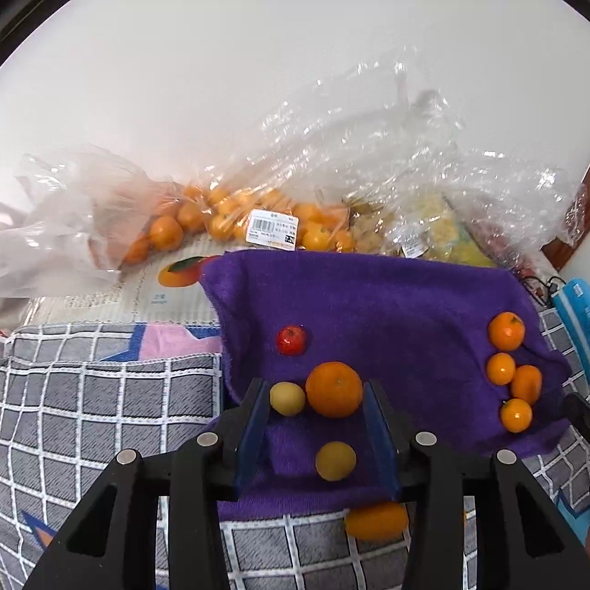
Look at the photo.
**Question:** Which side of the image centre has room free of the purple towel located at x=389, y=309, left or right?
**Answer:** Left

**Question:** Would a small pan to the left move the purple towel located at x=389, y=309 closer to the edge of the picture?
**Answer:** Yes

